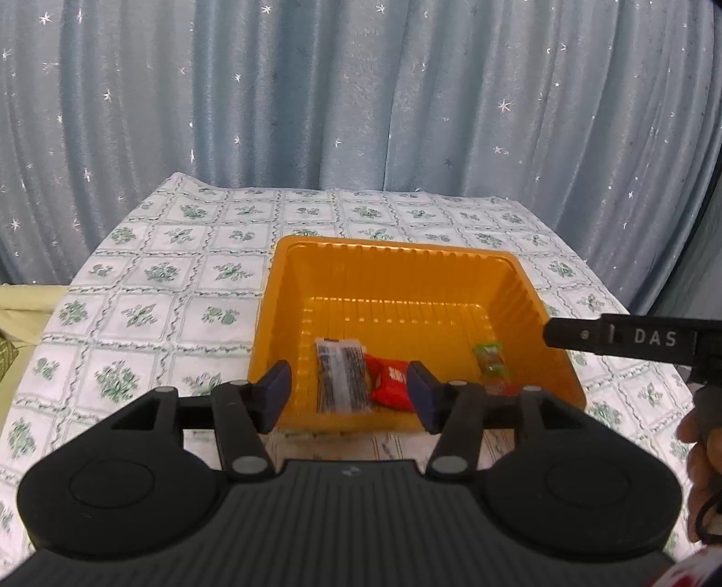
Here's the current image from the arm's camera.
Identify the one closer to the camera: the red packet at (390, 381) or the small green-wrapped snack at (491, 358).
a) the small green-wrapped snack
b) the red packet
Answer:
b
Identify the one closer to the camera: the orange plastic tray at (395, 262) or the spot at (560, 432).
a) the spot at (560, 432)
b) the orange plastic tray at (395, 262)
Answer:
a
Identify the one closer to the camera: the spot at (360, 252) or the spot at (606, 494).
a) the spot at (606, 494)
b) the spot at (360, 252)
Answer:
a
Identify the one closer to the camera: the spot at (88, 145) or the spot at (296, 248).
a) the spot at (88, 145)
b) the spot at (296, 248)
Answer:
b
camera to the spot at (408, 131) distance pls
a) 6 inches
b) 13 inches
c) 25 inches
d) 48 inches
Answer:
c
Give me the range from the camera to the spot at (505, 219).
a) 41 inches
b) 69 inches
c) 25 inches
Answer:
c
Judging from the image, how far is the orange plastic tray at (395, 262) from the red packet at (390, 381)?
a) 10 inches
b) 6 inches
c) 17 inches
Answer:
b
